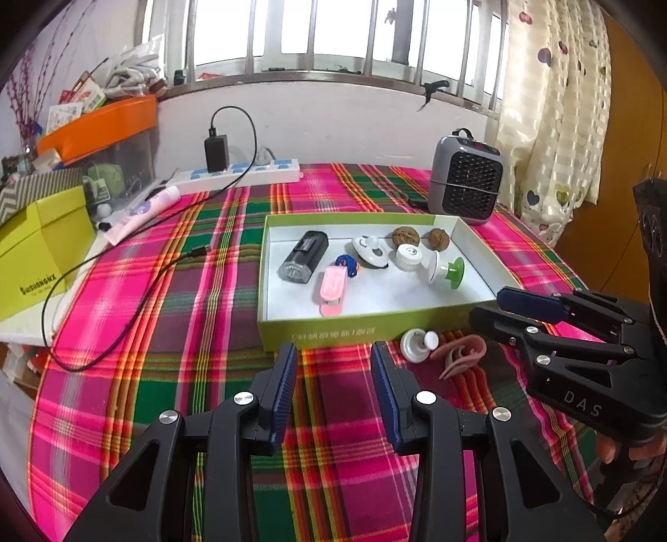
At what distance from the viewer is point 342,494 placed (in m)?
0.111

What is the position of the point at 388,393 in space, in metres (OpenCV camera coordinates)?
(0.019, 0.039, 0.084)

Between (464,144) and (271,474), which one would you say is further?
(464,144)

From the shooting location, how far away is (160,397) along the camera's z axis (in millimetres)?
141

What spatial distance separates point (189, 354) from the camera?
171mm

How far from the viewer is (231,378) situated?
0.162m

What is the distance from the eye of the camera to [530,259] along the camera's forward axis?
1.020 ft

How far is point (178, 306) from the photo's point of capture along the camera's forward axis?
0.204 m

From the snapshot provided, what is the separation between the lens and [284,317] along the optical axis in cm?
20.2

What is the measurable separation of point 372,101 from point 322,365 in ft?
1.956

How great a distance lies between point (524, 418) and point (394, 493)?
0.120 m

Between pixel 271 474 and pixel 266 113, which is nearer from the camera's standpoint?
pixel 271 474

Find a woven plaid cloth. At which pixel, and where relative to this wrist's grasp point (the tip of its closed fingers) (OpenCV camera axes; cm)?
(187, 333), offset (-11.9, 0.6, 5.4)

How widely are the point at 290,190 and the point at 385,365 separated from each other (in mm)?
360

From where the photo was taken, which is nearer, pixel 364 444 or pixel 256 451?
pixel 256 451

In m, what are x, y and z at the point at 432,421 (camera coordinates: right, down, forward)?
(0.030, 0.042, 0.066)

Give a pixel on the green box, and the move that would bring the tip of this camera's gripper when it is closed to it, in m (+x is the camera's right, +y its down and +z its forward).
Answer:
(333, 329), offset (0.000, -0.004, 0.040)

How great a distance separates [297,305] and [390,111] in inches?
22.20

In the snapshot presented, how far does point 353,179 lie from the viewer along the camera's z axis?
1.498ft
